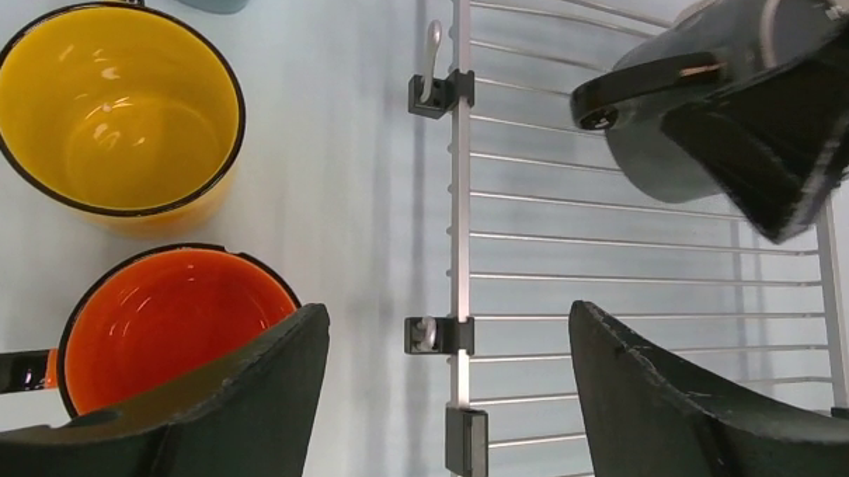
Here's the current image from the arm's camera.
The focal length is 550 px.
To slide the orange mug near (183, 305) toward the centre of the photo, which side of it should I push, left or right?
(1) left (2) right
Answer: 1
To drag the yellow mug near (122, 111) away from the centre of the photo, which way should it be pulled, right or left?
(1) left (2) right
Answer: 1
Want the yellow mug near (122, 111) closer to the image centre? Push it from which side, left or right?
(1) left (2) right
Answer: 1
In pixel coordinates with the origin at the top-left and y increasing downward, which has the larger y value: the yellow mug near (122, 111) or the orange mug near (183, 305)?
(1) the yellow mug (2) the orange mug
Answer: 2
